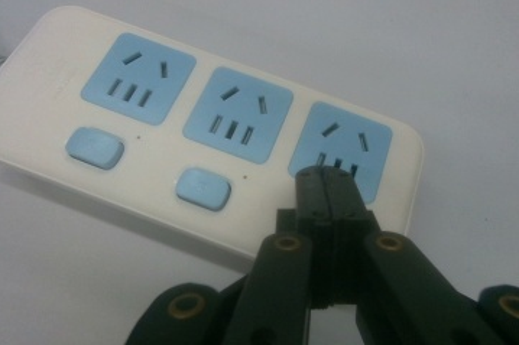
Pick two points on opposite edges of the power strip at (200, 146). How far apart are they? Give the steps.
Real size ~ 6.9 cm
Edges: (171, 227), (232, 62)
Size in pixels = sqrt((232 - 171)**2 + (227 - 62)**2) = 176 px
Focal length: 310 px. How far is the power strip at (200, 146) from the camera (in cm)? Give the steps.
Distance = focal length * real size / size in pixels = 310 * 6.9 / 176 = 12.2 cm
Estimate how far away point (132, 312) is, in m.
0.122
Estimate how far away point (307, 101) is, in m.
0.125
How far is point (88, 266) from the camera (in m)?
0.126
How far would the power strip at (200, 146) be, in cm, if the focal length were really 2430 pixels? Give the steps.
Distance = focal length * real size / size in pixels = 2430 * 6.9 / 176 = 95.3 cm
